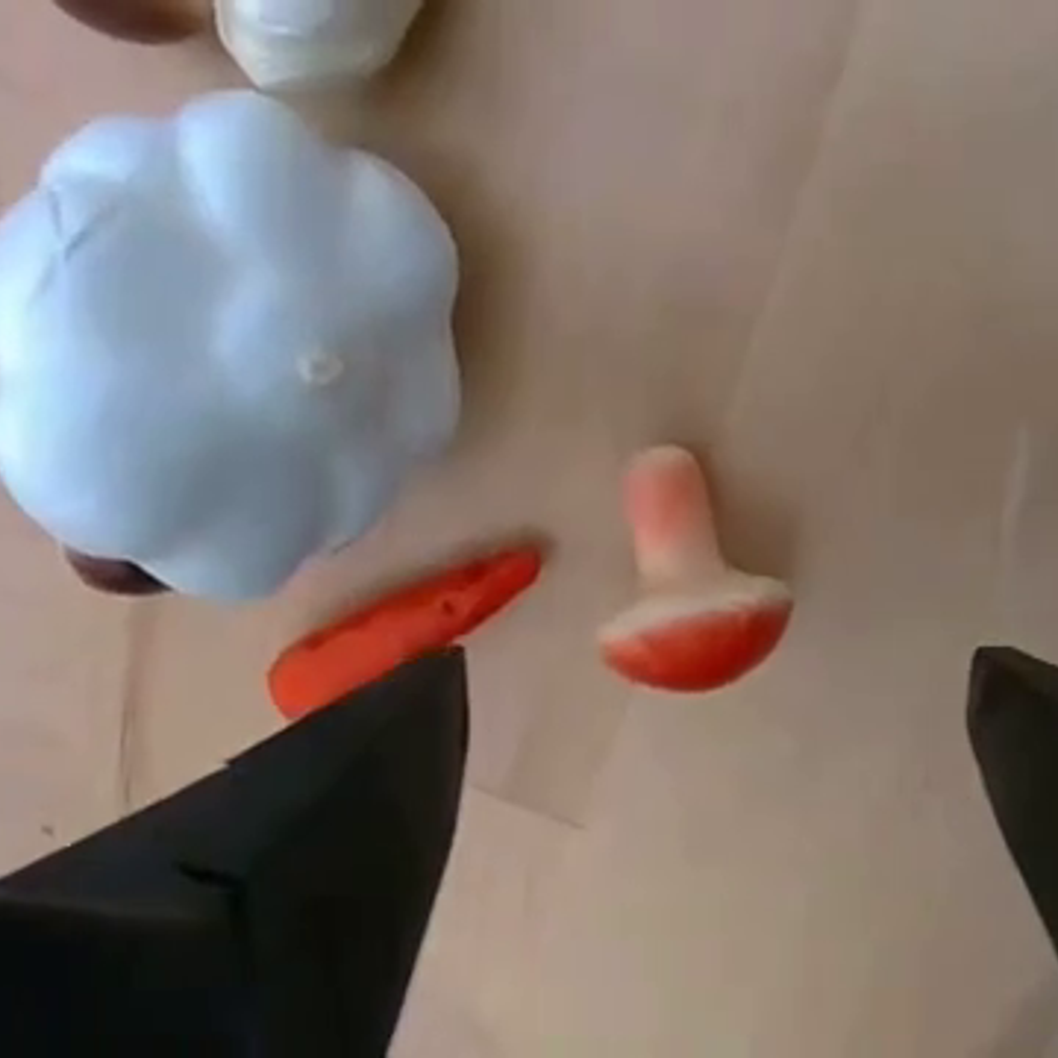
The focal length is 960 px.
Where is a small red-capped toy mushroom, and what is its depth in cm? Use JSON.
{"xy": [703, 621], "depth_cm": 13.2}
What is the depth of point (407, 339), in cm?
11.7
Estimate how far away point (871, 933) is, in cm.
17.1
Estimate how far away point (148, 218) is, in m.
0.102
